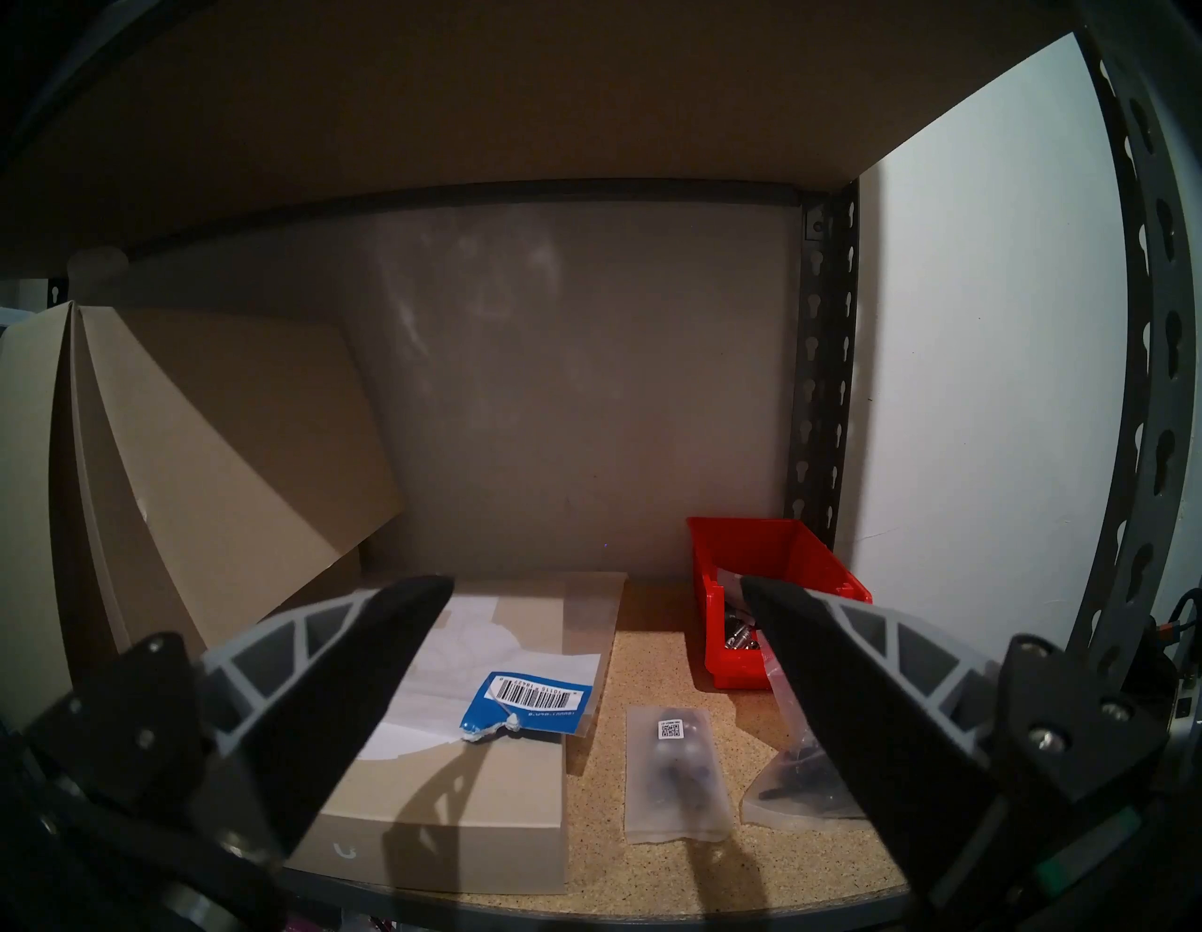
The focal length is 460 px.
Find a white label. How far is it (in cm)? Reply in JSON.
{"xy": [511, 690], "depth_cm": 21.8}
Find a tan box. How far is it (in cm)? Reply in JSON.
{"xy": [194, 464], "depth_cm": 20.6}
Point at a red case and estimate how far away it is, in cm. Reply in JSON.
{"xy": [774, 548], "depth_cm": 40.6}
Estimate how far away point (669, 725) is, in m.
0.254
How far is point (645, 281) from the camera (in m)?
0.406
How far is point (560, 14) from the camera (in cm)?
15.4
